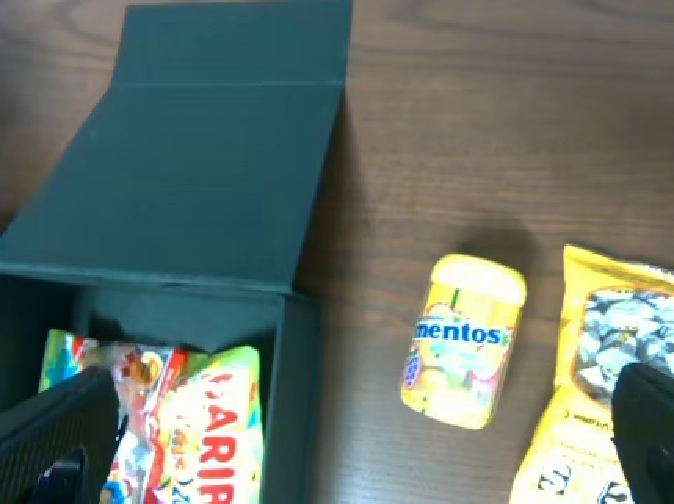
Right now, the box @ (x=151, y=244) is 24.8 cm from the gripper tips.
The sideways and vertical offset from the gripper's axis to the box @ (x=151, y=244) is 12.7 cm to the left and 7.1 cm down.
